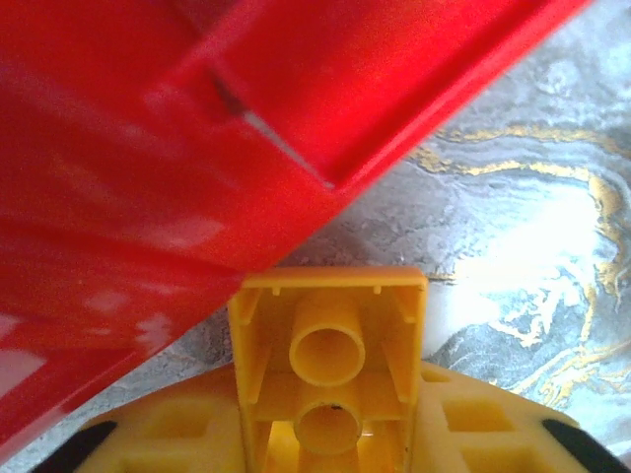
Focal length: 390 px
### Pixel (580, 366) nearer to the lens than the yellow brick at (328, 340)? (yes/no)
no

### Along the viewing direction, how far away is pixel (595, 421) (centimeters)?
around 9.9 centimeters

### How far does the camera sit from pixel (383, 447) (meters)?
around 0.080 meters

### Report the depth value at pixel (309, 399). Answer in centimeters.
around 6.6 centimeters

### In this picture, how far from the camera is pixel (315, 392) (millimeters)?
around 67 millimeters

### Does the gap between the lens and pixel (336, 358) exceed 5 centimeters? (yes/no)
yes

